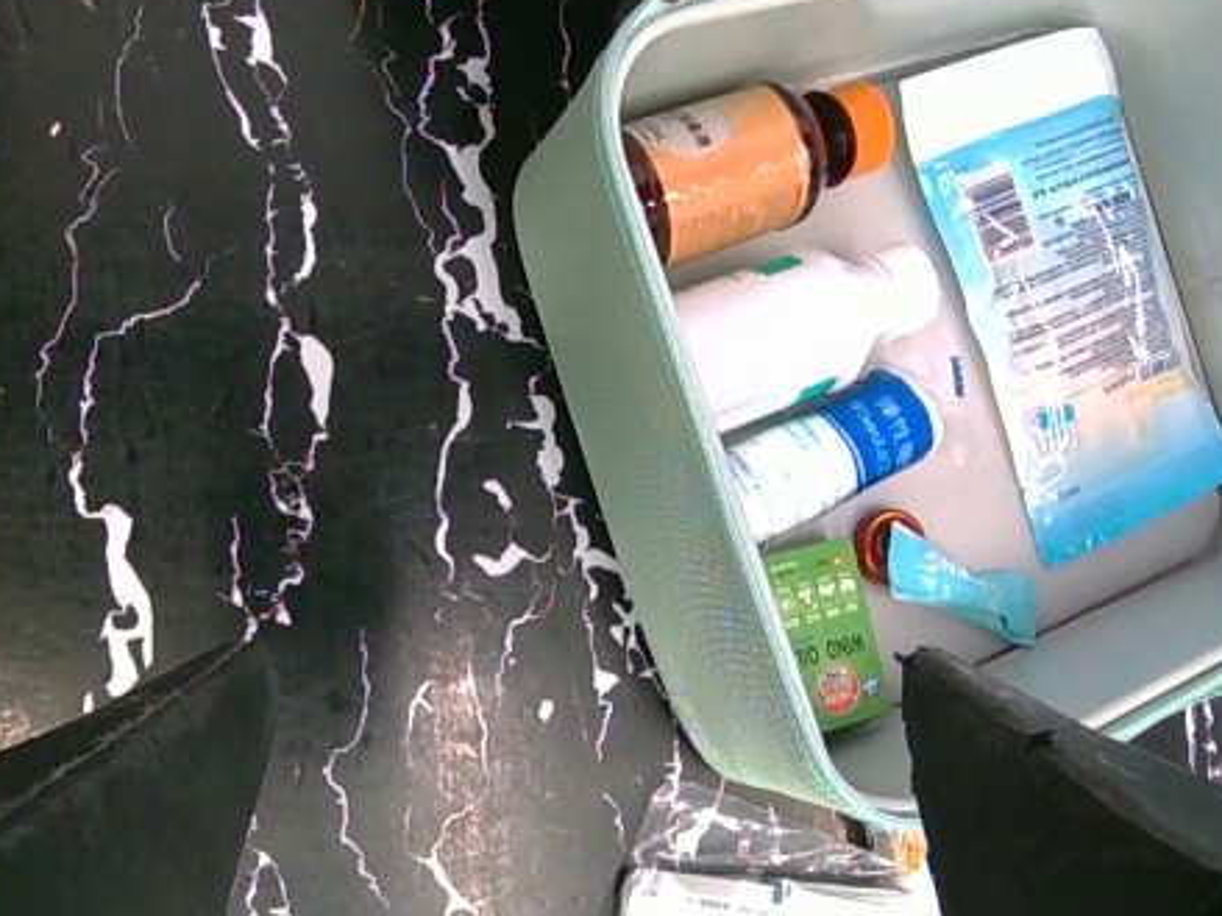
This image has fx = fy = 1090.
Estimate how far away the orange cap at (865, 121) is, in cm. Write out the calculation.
True size ≈ 2.6 cm
Opposite edges: (855, 84), (878, 168)
Apparent size = sqrt((878 - 855)^2 + (168 - 84)^2) = 87 px
Distance from the camera = focal length * true size / apparent size = 1090 * 2.6 / 87 = 32.6 cm
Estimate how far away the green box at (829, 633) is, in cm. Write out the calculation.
True size ≈ 5.7 cm
Opposite edges: (806, 545), (853, 723)
Apparent size = sqrt((853 - 806)^2 + (723 - 545)^2) = 184 px
Distance from the camera = focal length * true size / apparent size = 1090 * 5.7 / 184 = 33.8 cm
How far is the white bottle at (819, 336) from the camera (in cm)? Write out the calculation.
True size ≈ 4.2 cm
Opposite edges: (792, 253), (837, 388)
Apparent size = sqrt((837 - 792)^2 + (388 - 253)^2) = 142 px
Distance from the camera = focal length * true size / apparent size = 1090 * 4.2 / 142 = 32.2 cm
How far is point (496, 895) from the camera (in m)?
0.328
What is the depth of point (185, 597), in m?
0.304
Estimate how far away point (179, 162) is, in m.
0.309
